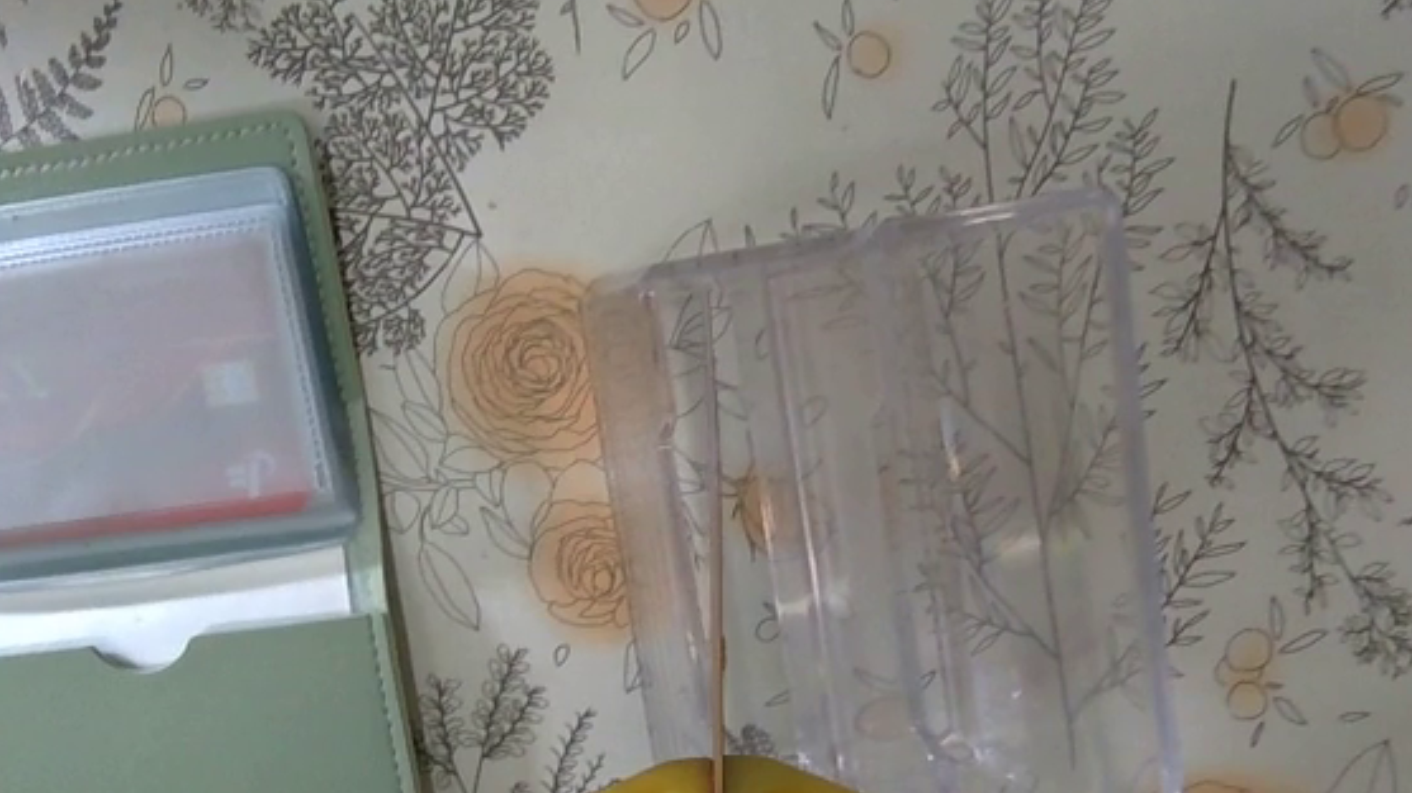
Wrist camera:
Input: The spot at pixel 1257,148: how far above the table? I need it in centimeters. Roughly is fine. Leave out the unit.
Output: 0
